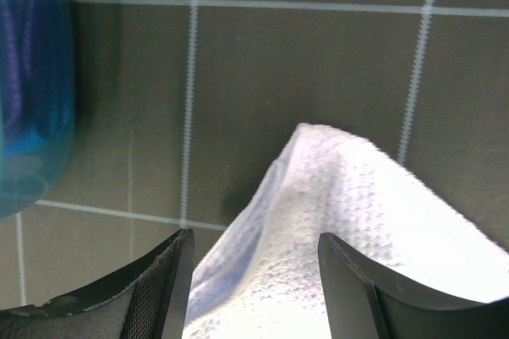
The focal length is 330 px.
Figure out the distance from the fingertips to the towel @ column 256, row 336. 5.4 cm
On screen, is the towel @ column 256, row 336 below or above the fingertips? below
